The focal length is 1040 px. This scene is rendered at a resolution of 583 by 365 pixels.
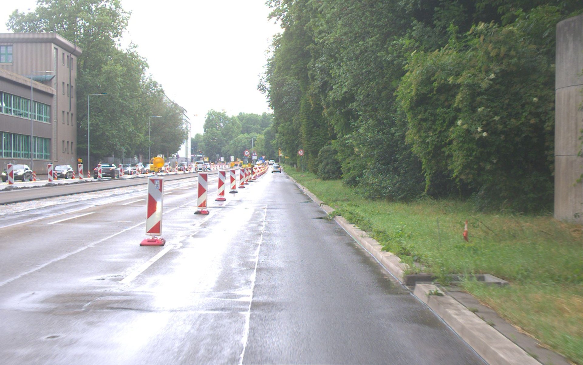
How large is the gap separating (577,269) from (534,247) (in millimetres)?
2466

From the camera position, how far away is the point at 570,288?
12.7 meters

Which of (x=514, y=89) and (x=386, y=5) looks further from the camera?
(x=386, y=5)

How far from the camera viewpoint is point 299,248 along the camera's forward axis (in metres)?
18.4

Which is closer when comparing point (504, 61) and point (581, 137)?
point (581, 137)

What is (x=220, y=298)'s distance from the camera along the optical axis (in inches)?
455

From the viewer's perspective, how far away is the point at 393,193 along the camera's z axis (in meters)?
34.3

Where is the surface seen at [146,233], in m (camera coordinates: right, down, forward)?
(-3.03, 1.14, 21.99)

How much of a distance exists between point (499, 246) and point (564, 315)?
622 cm

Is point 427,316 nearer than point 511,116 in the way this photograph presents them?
Yes

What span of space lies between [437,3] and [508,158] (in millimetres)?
8671

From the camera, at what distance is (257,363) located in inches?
312

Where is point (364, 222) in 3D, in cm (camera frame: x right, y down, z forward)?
(174, 101, 2413)

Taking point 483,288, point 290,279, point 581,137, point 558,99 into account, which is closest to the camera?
point 483,288

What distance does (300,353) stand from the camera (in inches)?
332

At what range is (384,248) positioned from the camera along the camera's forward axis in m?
17.3

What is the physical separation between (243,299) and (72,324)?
8.09 feet

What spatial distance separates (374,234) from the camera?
20360 mm

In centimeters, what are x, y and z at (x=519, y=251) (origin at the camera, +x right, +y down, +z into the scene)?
(354, 111, 1600)

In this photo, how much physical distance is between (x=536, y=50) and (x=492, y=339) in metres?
17.5

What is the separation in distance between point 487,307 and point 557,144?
1527 cm

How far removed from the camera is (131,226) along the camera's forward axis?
78.8 feet

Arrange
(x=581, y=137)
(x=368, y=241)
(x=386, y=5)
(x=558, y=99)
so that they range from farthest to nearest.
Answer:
1. (x=386, y=5)
2. (x=558, y=99)
3. (x=581, y=137)
4. (x=368, y=241)
